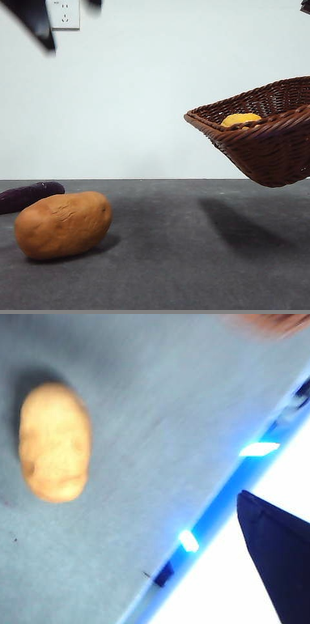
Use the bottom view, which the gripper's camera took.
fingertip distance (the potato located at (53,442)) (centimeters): 17
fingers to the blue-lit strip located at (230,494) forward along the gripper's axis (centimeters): 20
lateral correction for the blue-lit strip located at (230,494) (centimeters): right 11
